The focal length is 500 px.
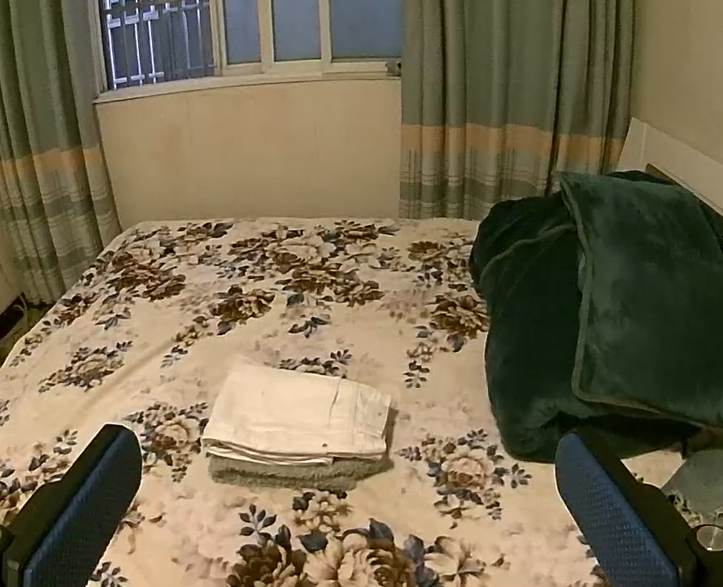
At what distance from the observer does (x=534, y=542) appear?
72.7 cm

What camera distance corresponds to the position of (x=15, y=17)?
57.47 inches

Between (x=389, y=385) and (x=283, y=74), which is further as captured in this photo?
(x=283, y=74)

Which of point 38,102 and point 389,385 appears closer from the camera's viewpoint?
point 389,385

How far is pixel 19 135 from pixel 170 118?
0.723 metres

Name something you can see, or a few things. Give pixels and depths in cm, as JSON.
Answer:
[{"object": "dark green blanket", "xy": [628, 302], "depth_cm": 80.3}]

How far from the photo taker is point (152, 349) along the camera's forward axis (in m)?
1.167

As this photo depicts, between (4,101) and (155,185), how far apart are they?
0.827m

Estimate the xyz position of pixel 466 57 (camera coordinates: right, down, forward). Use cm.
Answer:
(37.9, -84.0, 162.0)

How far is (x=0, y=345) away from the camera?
6.443 feet

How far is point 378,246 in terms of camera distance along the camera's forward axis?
1.590 metres

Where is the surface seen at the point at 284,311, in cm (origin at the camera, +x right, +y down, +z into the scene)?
(-20.2, 4.8, 130.1)

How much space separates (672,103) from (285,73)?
143.7 centimetres

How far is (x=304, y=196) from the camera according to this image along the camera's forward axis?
1998 millimetres

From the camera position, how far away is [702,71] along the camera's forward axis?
1131 millimetres

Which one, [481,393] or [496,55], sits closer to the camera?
[481,393]

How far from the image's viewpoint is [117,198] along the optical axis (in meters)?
2.054

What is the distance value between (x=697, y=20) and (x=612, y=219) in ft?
2.793
